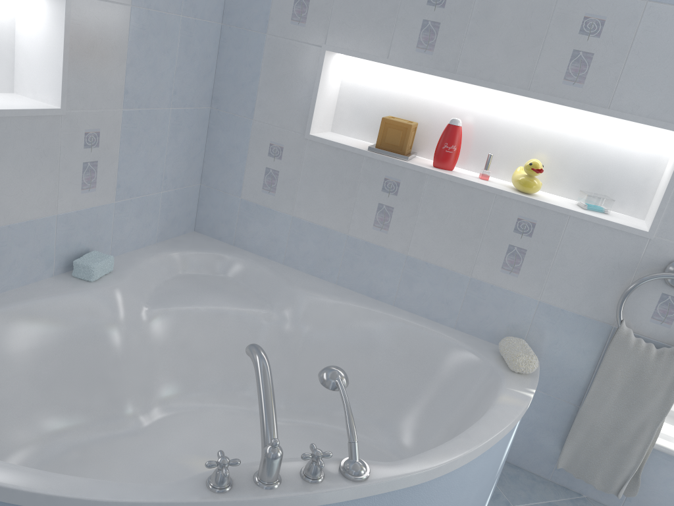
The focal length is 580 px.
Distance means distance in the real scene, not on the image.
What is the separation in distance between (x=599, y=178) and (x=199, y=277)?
1.57m

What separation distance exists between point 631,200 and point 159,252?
69.7 inches

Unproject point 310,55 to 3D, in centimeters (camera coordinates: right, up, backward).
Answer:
(-10, 75, -220)

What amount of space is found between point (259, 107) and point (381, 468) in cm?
151

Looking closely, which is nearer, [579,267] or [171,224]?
[579,267]

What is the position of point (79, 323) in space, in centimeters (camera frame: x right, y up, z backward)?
(-82, -23, -187)

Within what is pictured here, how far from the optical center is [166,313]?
6.87ft

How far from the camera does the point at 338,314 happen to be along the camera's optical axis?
2238mm

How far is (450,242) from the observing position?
215 centimetres

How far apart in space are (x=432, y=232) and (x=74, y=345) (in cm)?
129

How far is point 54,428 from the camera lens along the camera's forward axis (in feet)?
5.96

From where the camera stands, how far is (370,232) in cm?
227

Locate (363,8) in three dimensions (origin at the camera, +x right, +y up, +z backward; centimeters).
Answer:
(10, 87, -208)

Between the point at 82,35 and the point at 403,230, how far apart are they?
1.25 metres

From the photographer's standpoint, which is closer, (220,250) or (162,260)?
(162,260)

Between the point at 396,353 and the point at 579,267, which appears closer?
the point at 579,267

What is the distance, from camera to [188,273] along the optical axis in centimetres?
239

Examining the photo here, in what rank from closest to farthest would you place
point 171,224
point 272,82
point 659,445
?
point 659,445, point 272,82, point 171,224

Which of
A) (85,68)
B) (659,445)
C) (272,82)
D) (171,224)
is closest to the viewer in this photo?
(85,68)

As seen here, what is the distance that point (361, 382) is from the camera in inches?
87.6

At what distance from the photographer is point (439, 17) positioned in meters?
1.99

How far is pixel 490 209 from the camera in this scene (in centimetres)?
207

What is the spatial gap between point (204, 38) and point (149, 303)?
1035 mm
